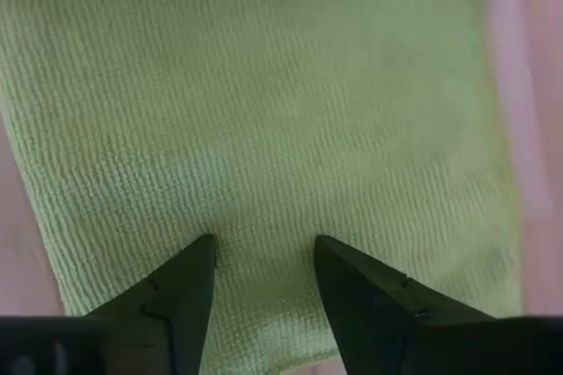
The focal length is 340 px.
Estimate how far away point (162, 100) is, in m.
0.108
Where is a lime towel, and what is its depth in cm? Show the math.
Location: (258, 223)
Edge pixels: (26, 187), (514, 187)
Apparent size = 514 - 26 = 488 px
Real size ≈ 16.7 cm
Depth = focal length × real size / apparent size = 340 × 16.7 / 488 = 11.6 cm
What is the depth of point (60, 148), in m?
0.106
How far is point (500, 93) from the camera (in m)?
0.118
